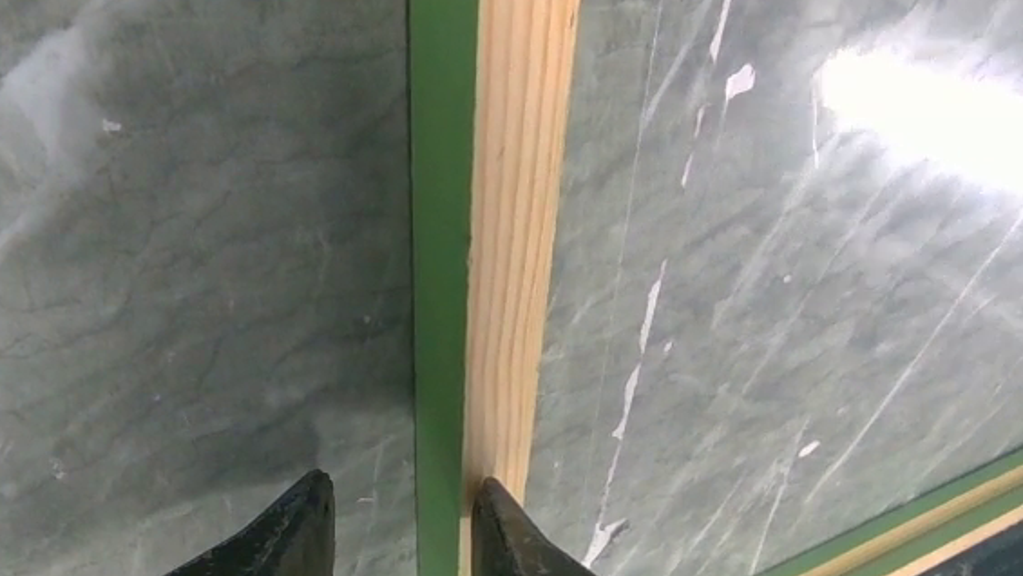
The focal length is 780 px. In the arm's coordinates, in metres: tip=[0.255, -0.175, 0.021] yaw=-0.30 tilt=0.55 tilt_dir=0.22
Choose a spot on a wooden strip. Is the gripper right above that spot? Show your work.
Wooden strip: at (507, 221)
Where the gripper would land: (370, 445)
Gap right in the picture ≈ 0.020 m
Gap up in the picture ≈ 0.049 m
Picture right, in the arm's axes = (cos(yaw), sin(yaw)) = (cos(-0.30), sin(-0.30)) = (0.955, -0.296)
Picture up, in the arm's axes = (-sin(yaw), cos(yaw)) = (0.296, 0.955)
Move = gap right × picture right + gap up × picture up = 0.020 × (0.955, -0.296) + 0.049 × (0.296, 0.955) = (0.034, 0.041) m
Goal = tip + move = (0.255, -0.175) + (0.034, 0.041) = (0.289, -0.134) m
Distance to move = √(0.034² + 0.041²) = 0.053 m
Lined up (within 0.02 m)? 0.053 ≥ 0.02, so no
